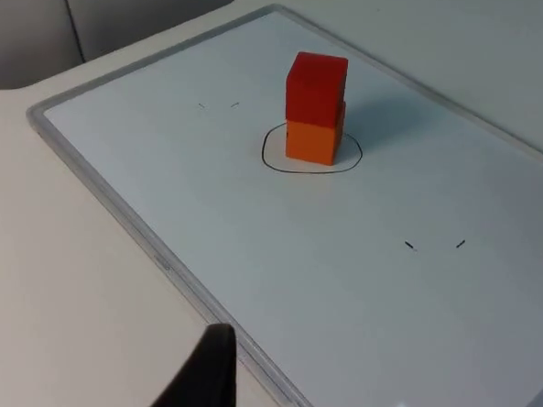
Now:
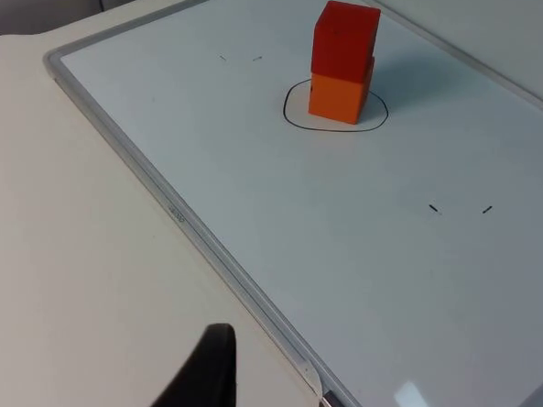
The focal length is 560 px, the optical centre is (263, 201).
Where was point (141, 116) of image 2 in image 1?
[124, 167]
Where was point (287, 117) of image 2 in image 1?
[266, 162]
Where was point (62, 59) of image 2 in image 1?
[45, 113]
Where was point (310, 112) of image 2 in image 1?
[288, 155]
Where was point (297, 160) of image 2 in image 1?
[276, 204]
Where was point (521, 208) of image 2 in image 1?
[492, 242]
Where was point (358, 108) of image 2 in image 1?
[333, 151]
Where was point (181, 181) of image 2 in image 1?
[166, 229]
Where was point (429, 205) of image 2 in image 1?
[405, 242]
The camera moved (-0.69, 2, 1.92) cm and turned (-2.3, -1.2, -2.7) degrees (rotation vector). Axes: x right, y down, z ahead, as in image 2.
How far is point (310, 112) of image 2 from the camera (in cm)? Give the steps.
In image 1: (288, 155)
Lens distortion: small
Corrected for the turn = (288, 155) rotated by (2.3, 1.2, 2.7) degrees = (303, 134)
Shift in y = 134 - 112 = 22 px
Pixels from centre = 134 - 201 = -67 px
Depth = (focal length × move down - pixels from centre × move ahead) / shift = (560 × 2 - (-67) × 1.92) / 22 = (1120 - (-128.64)) / 22 = 1248.64 / 22 = 56.8 cm
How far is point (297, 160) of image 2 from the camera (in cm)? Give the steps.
In image 1: (276, 204)
Lens distortion: small
Corrected for the turn = (276, 204) rotated by (2.3, 1.2, 2.7) degrees = (288, 182)
Shift in y = 182 - 160 = 22 px
Pixels from centre = 182 - 201 = -19 px
Depth = (focal length × move down - pixels from centre × move ahead) / shift = (560 × 2 - (-19) × 1.92) / 22 = (1120 - (-36.48)) / 22 = 1156.48 / 22 = 52.6 cm
